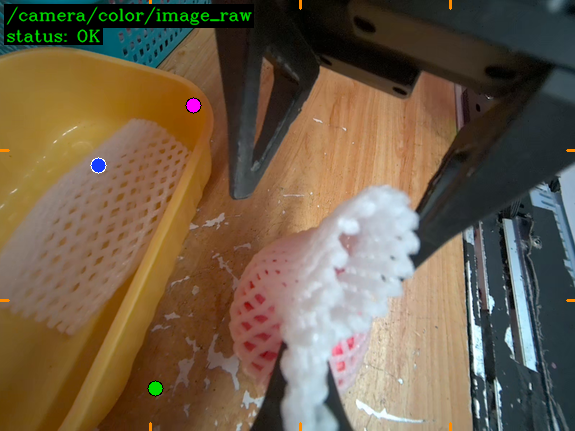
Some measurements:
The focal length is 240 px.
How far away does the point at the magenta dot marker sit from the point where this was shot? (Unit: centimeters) 20.7 cm
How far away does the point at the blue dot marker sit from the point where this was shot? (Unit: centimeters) 22.6 cm
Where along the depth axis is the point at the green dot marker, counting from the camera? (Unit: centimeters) 18.3 cm
